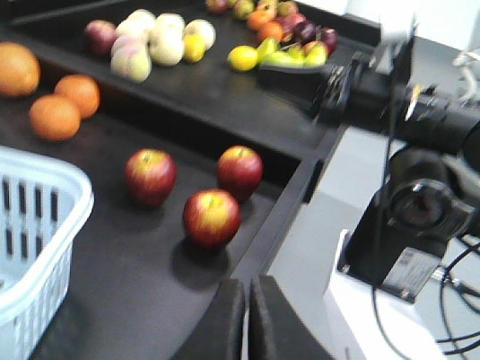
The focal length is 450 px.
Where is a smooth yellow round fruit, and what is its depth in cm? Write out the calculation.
Position in the image: (242, 57)
Opposite edges: (227, 58), (257, 58)
Size in pixels = 257 − 227 = 30 px
True size ≈ 7.8 cm
Depth = focal length × true size ÷ size in pixels = 450 × 7.8 ÷ 30 = 117.0 cm
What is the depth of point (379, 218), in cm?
46.7
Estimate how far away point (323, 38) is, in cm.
143.3
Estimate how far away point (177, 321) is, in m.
0.52
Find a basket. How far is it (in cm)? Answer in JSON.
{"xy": [30, 199], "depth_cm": 45.6}
